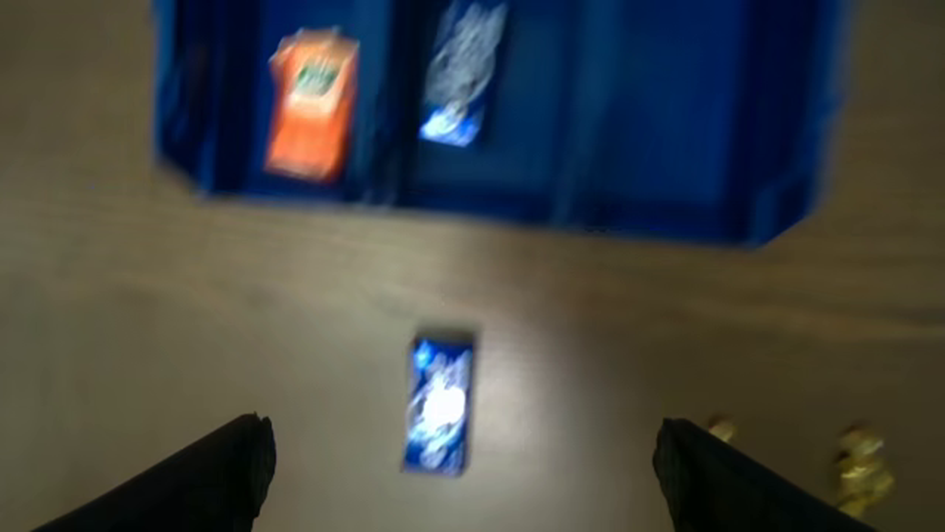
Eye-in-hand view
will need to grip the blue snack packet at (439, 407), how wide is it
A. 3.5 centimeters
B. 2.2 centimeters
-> A. 3.5 centimeters
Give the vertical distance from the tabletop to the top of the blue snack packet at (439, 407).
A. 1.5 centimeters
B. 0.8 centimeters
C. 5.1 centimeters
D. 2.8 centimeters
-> D. 2.8 centimeters
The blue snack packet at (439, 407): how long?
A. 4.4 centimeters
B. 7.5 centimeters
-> B. 7.5 centimeters
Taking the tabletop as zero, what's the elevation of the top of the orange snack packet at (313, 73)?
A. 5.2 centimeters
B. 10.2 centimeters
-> A. 5.2 centimeters
